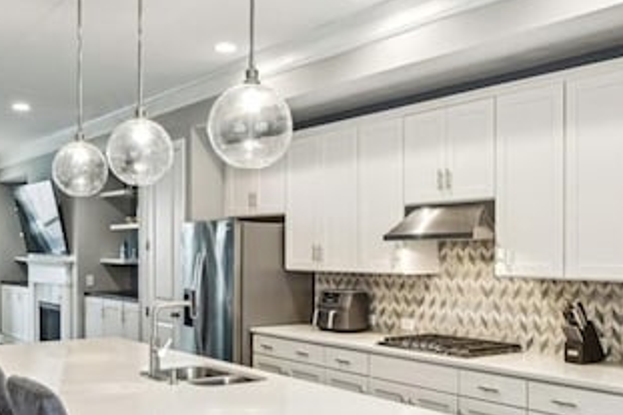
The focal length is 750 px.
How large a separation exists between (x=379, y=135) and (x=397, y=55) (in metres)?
0.78

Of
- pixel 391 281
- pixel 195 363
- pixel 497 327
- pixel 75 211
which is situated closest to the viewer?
pixel 195 363

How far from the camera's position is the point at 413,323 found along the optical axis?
17.1 ft

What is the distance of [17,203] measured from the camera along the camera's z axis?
33.4ft

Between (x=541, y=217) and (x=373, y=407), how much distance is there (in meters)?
1.74

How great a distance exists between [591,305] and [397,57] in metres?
1.74

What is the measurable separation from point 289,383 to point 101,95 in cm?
431

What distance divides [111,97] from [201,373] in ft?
13.2

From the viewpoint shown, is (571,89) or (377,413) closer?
(377,413)

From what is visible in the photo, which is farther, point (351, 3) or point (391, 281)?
point (391, 281)

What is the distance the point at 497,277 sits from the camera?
177 inches

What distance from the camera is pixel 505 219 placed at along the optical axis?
4225 mm

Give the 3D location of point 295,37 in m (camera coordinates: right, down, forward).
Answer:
(-0.11, -1.09, 4.92)

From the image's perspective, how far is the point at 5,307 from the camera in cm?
1095

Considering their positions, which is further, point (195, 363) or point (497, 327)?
point (497, 327)

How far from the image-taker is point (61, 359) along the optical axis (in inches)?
152

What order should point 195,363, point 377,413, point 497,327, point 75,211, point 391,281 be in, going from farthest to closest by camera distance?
point 75,211, point 391,281, point 497,327, point 195,363, point 377,413

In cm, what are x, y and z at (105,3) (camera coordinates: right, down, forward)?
(-117, -115, 426)

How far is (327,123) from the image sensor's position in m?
5.86

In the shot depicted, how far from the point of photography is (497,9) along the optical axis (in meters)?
3.84

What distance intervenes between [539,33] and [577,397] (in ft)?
5.67

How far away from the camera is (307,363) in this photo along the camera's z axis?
5.06 meters

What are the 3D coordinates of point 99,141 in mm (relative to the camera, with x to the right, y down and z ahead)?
(-2290, -706, 7991)
